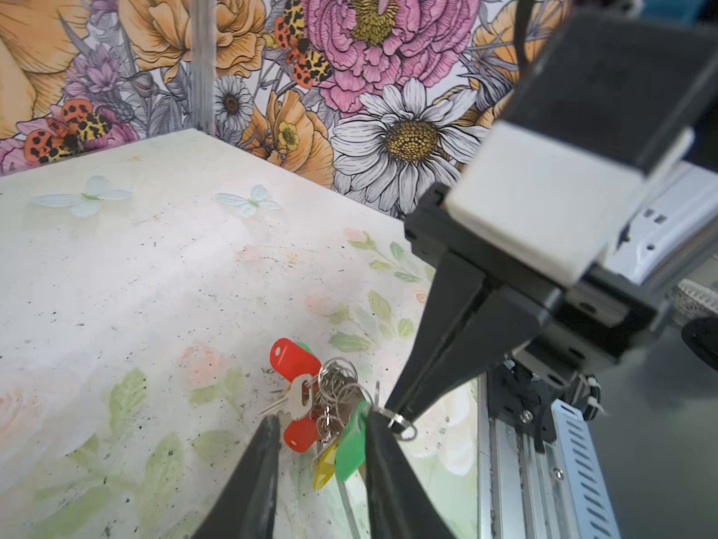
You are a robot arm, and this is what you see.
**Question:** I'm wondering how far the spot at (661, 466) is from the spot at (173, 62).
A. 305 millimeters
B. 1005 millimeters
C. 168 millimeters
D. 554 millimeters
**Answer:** B. 1005 millimeters

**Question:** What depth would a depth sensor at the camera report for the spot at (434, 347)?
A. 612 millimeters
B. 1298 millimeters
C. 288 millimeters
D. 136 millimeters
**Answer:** D. 136 millimeters

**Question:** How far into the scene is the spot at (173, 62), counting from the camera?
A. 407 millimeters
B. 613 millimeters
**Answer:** B. 613 millimeters

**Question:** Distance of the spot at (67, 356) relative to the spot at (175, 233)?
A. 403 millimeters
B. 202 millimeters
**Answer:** B. 202 millimeters

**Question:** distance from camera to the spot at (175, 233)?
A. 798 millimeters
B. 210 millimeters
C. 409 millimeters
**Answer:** C. 409 millimeters

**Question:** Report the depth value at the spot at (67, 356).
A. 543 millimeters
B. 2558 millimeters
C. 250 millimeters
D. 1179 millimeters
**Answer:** C. 250 millimeters

